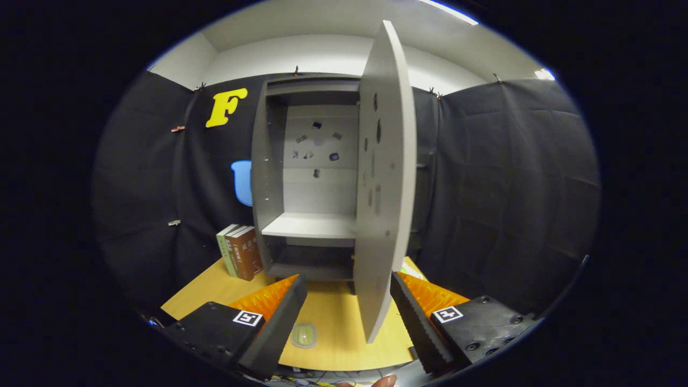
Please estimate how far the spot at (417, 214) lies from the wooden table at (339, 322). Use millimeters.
1078 mm
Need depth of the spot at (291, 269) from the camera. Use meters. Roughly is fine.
0.62 m
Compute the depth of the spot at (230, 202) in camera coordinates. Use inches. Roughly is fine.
33 in
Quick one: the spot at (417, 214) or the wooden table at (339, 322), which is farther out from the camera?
the spot at (417, 214)
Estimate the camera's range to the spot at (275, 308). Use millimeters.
84 mm
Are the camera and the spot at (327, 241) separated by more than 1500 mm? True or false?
false
